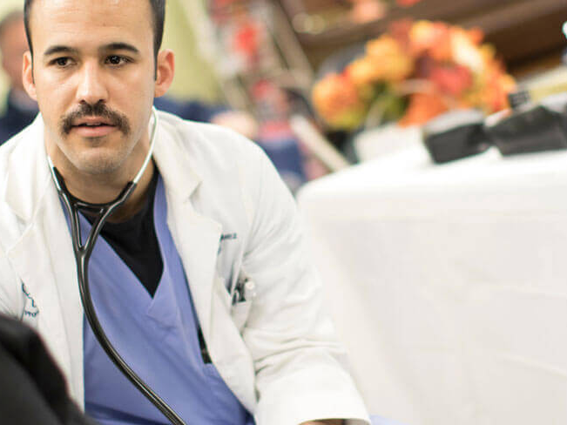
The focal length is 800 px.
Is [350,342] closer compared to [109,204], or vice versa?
[109,204]

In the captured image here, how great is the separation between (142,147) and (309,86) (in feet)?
8.09

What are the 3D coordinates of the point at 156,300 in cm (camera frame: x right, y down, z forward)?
(-20, 14, 122)

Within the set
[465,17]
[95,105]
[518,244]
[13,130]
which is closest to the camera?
[95,105]

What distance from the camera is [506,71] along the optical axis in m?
4.15

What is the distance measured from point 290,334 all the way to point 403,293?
1.39ft

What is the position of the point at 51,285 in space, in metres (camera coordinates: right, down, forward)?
(-0.34, 0.11, 1.16)

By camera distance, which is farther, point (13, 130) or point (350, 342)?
point (13, 130)

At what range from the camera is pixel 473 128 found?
164 cm

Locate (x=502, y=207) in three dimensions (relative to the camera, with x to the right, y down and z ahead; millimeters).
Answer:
(384, -8, 1446)

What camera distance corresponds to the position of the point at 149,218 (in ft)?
4.24

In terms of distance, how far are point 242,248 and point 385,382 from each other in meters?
0.63

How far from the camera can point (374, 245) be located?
170 centimetres

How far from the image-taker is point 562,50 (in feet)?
13.8

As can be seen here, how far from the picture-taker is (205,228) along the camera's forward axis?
127 cm

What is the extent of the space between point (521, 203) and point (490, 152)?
26 cm

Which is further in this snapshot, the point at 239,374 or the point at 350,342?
the point at 350,342

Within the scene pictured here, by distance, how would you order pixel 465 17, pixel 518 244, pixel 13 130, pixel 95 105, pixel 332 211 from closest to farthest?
pixel 95 105
pixel 518 244
pixel 332 211
pixel 13 130
pixel 465 17

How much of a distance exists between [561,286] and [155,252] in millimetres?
687

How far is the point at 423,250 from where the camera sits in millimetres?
1609

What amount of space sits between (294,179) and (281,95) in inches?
37.1

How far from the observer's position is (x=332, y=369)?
1306 mm

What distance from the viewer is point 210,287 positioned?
1.25 m
